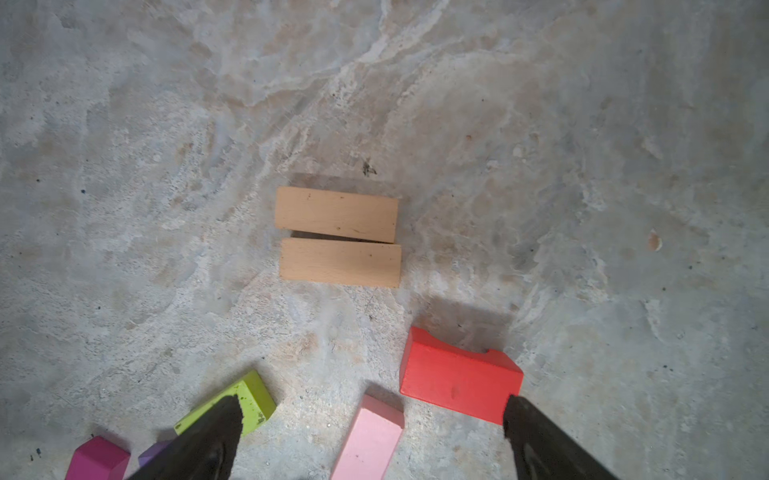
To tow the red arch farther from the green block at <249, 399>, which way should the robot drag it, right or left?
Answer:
Right
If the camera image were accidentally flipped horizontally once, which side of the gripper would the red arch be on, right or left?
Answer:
Left
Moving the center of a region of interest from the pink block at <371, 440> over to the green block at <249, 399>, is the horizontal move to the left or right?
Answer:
Left
